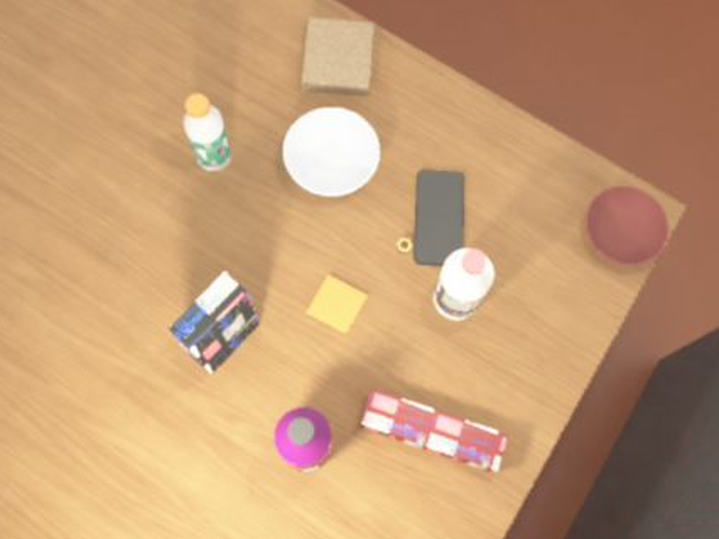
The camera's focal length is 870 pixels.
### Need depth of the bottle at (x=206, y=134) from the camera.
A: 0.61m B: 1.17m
B

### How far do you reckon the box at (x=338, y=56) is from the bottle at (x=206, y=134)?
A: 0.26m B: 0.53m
A

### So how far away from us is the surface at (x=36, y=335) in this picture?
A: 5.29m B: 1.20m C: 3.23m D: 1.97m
B

